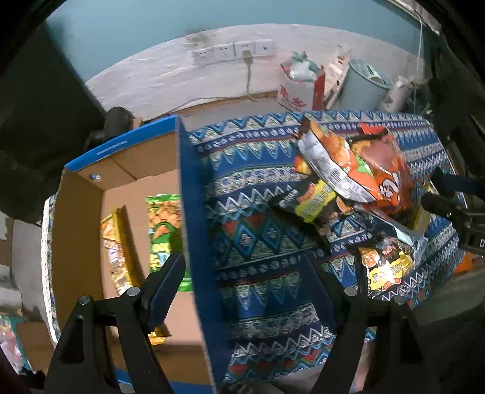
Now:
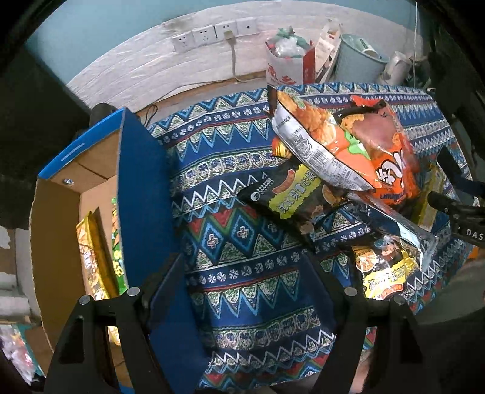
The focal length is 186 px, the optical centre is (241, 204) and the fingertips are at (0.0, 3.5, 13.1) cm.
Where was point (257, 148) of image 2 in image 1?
[282, 164]
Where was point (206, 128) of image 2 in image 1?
[239, 143]
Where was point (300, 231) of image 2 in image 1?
[319, 232]
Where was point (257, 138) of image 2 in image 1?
[282, 156]
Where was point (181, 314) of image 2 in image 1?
[209, 308]
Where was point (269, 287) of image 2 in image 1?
[292, 279]
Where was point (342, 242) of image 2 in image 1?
[349, 244]
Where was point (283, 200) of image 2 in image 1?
[306, 207]
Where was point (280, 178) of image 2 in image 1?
[303, 190]
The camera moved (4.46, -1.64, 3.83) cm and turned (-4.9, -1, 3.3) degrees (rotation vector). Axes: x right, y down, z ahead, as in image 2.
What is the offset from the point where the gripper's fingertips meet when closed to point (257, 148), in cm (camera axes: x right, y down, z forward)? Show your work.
Same point in image 1: (282, 164)
Lens distortion: small
With the camera's turn undone = (282, 164) rotated by (4.9, 1, -3.3) degrees = (284, 144)
Disparity in x = 284 - 257 = 27 px
Pixels from centre = 284 - 241 = 43 px
Depth = (focal length × move right - pixels from centre × move ahead) / disparity = (186 × 4.46 - 43 × 3.83) / 27 = (829.56 - 164.69) / 27 = 664.87 / 27 = 24.6 cm
Right of the camera ≈ 2.3 cm
Down from the camera ≈ -7.6 cm
From the fingertips = (right, down, depth) - fingertips = (2.3, -7.6, 24.6) - (0.0, 3.5, 13.1) = (2.3, -11.1, 11.5) cm
Between the fingers? no
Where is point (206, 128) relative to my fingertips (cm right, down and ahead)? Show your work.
Same point in image 1: (239, 143)
Lens distortion: too large to triangulate
Depth by eye ≈ 24.2 cm
Right of the camera ≈ -4.8 cm
Down from the camera ≈ -10.6 cm
From the fingertips = (right, down, depth) - fingertips = (-4.8, -10.6, 24.2) - (0.0, 3.5, 13.1) = (-4.8, -14.1, 11.1) cm
Between the fingers? no
